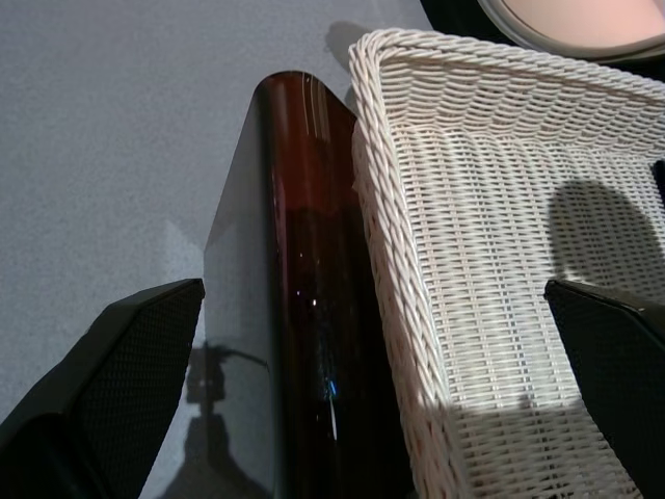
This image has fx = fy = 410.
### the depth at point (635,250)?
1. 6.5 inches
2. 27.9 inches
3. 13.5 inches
3

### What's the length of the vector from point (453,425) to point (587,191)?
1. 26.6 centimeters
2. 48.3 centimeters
1

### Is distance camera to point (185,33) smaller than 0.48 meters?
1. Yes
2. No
2

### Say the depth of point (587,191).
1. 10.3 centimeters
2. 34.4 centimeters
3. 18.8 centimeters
2

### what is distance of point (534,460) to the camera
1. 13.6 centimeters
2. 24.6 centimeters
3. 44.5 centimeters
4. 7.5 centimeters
2

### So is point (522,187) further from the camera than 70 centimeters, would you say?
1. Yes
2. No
2

